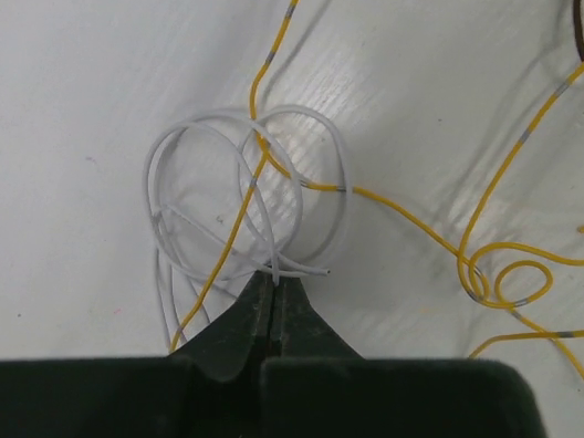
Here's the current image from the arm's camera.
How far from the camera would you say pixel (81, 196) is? 6.1 inches
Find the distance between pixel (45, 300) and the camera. 6.8 inches
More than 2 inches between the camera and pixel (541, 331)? yes
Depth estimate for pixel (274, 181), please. 5.4 inches
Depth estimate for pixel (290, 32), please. 4.9 inches
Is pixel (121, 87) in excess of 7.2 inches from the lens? no
